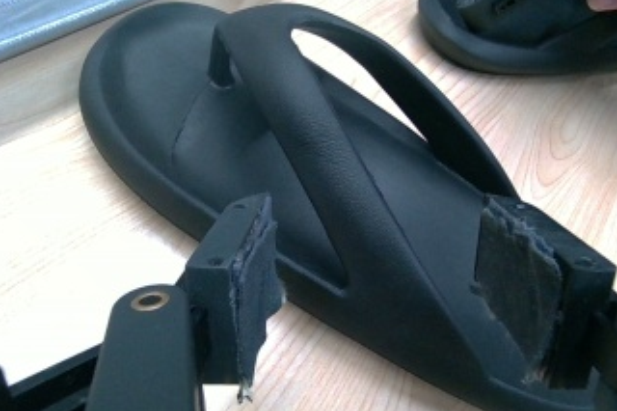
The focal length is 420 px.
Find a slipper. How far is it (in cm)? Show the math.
Position in the image: (222, 122)
Edge pixels: (299, 306), (439, 93)
Size in pixels = sqrt((439 - 299)^2 + (306 - 93)^2) = 255 px
Physical size ≈ 11.4 cm
Distance from the camera = focal length * physical size / size in pixels = 420 * 11.4 / 255 = 18.8 cm
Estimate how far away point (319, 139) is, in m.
0.151
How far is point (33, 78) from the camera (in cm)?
19.5
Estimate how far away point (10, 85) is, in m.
0.189
